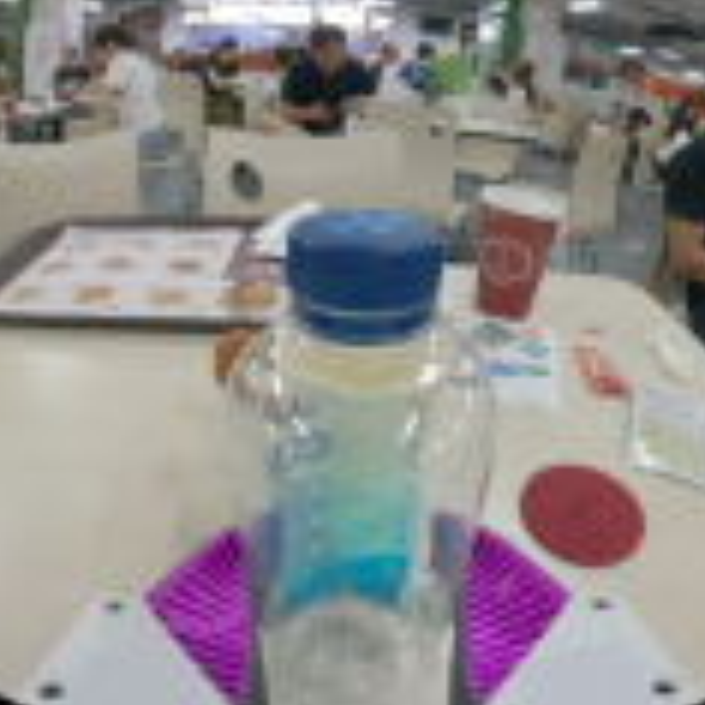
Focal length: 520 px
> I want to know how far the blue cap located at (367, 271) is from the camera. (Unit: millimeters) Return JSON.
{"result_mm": 82}
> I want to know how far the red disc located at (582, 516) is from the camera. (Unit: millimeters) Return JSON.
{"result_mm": 306}
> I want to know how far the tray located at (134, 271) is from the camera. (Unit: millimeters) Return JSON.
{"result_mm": 560}
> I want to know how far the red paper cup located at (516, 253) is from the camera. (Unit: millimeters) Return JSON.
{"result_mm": 497}
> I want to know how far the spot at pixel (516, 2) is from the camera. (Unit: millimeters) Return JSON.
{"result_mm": 5406}
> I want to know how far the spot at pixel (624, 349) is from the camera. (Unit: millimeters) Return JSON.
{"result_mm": 507}
